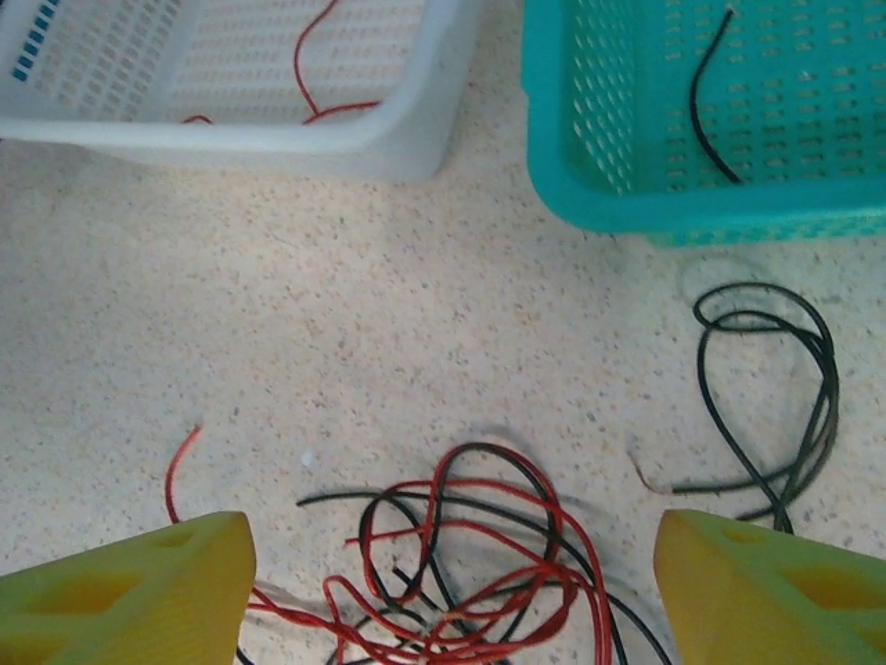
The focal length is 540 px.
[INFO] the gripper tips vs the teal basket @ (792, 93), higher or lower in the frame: lower
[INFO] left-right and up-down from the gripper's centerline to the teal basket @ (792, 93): 17cm to the right and 6cm up
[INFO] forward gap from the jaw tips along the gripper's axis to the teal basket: 23cm
